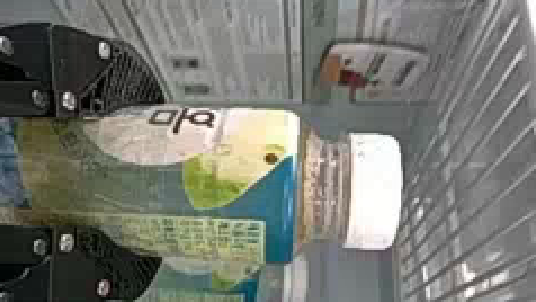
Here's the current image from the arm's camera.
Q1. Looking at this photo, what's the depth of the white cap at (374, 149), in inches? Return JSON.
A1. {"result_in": 6}

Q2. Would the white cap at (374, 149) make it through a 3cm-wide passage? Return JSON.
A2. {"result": true}

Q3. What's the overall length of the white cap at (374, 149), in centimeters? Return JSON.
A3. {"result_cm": 4}

